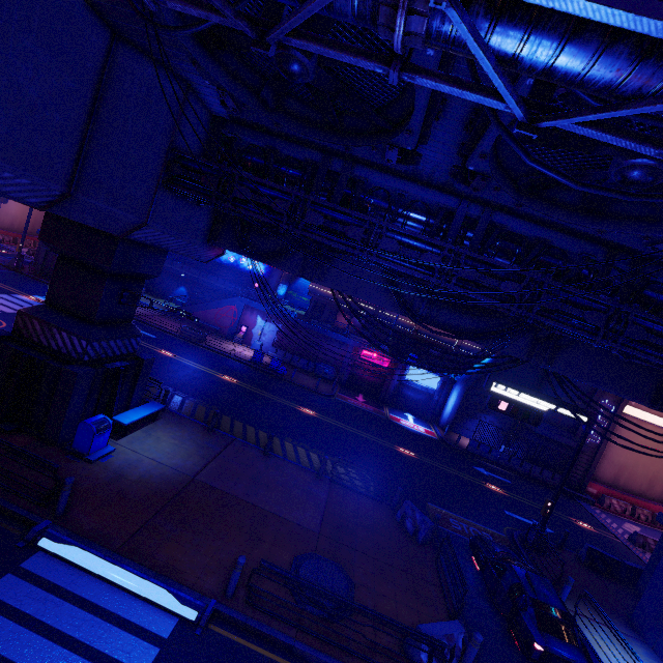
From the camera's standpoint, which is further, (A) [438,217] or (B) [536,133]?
(A) [438,217]

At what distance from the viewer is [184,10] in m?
3.18

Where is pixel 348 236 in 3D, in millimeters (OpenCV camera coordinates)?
(531, -2946, 10305)

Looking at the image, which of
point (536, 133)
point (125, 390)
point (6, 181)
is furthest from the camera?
point (125, 390)

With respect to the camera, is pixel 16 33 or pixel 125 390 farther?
pixel 125 390

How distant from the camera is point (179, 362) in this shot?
23969mm

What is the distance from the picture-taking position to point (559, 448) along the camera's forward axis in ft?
91.0

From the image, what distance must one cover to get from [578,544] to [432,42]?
25.5 metres

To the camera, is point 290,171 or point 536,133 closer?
point 536,133

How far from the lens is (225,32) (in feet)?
20.1

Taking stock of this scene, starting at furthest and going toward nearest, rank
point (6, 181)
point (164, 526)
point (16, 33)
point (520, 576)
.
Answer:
point (520, 576)
point (164, 526)
point (6, 181)
point (16, 33)

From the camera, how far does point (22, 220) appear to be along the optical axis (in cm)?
4556

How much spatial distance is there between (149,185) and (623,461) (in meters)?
38.9

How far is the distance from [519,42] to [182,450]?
598 inches

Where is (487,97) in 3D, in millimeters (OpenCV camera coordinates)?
(1340, -2008, 2850)

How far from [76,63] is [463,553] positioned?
21.1m

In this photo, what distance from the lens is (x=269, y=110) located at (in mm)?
8000

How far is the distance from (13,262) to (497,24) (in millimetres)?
43308

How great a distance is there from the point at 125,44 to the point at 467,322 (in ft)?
47.6

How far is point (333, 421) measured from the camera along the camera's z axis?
2370 cm

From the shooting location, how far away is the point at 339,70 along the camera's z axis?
625 centimetres

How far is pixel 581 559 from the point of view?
660 inches

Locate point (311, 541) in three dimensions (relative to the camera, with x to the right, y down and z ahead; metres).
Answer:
(-0.69, 7.15, 11.30)
